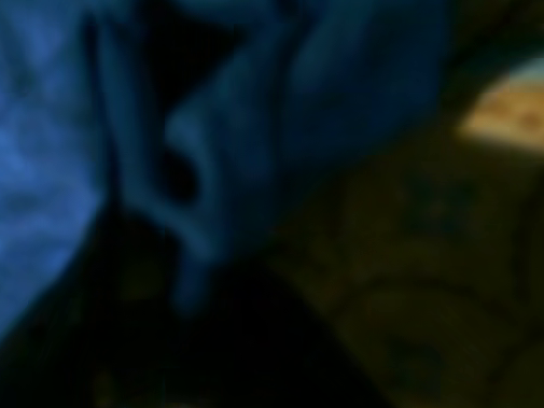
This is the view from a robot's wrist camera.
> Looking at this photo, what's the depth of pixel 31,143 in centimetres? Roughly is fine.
About 12 cm.
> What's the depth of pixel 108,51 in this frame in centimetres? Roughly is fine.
About 11 cm.
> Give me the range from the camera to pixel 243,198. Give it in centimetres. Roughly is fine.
About 10 cm.
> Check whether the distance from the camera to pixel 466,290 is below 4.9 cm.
Nope.
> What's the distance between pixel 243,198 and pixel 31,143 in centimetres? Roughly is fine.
About 5 cm.
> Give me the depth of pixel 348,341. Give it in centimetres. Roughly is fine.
About 11 cm.
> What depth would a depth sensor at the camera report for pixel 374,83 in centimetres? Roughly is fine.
About 9 cm.
